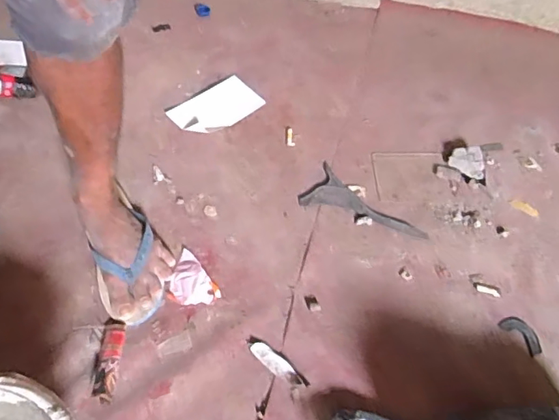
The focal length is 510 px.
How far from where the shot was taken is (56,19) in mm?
521

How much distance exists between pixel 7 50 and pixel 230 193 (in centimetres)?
60.0

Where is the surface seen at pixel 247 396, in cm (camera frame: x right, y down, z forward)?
(-4.5, 25.9, 70.7)

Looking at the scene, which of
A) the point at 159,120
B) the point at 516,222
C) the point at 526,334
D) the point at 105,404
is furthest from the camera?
the point at 159,120

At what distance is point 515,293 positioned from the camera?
0.814 m

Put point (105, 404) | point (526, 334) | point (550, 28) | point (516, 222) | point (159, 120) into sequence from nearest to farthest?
1. point (105, 404)
2. point (526, 334)
3. point (516, 222)
4. point (159, 120)
5. point (550, 28)

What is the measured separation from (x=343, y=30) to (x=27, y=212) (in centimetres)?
74.5

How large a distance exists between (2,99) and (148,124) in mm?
300

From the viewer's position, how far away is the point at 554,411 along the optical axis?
62.9 centimetres

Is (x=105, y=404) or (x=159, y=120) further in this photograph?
(x=159, y=120)

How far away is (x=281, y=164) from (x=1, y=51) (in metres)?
0.657

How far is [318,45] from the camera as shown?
109.4cm

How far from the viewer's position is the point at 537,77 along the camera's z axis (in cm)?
105.2

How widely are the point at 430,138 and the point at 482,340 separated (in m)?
0.381

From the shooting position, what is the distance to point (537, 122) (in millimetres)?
987

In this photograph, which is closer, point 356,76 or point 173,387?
point 173,387

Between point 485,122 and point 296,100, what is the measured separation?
0.352 meters

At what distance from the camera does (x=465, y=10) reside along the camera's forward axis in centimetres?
111.6

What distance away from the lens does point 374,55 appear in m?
1.093

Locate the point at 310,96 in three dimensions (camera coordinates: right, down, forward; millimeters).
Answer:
(60, -225, 1023)

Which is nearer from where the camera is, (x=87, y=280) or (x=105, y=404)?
(x=105, y=404)

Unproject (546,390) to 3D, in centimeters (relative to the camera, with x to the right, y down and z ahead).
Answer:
(35.6, 24.1, 71.8)

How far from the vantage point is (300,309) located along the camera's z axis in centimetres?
78.4
